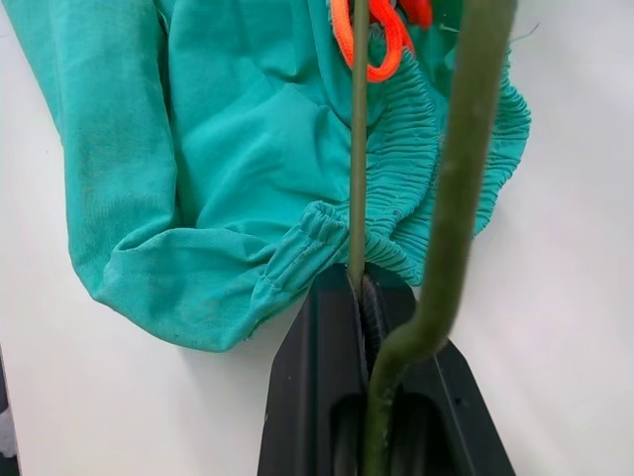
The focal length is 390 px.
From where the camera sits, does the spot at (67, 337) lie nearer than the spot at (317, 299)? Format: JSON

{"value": false}

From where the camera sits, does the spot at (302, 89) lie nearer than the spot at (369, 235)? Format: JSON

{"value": false}

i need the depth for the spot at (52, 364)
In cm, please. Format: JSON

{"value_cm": 13}

